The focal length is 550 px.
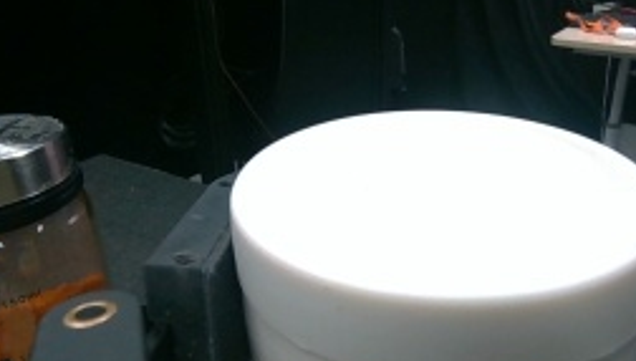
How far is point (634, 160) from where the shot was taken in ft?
5.38

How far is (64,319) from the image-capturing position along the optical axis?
0.07 metres

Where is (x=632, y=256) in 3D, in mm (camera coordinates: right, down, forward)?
(36, 9, 59)

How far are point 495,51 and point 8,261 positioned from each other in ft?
6.73

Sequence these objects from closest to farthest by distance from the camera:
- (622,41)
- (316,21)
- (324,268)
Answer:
(324,268)
(622,41)
(316,21)

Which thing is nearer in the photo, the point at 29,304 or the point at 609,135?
the point at 29,304

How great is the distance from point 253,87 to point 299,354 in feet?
5.68

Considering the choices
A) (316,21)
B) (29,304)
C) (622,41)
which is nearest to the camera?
(29,304)

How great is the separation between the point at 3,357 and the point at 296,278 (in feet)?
0.51

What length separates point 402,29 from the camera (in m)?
1.69

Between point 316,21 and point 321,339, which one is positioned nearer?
point 321,339

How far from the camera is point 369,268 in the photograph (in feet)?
0.20

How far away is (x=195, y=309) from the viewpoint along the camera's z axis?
7.4 centimetres

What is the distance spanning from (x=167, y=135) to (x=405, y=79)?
0.76 metres

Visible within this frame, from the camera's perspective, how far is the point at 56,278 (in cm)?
18.2

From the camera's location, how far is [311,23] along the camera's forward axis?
1.74 m

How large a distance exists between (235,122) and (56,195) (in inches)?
61.23

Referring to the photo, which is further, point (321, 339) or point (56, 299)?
point (56, 299)

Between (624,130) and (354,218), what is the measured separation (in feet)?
6.04

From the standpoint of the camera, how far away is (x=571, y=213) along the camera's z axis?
6.7 centimetres

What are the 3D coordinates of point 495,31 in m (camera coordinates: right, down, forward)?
(0.663, -0.554, 1.970)

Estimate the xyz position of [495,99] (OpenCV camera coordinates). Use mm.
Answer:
(700, -317, 2086)

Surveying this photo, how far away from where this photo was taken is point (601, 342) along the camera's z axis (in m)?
0.06
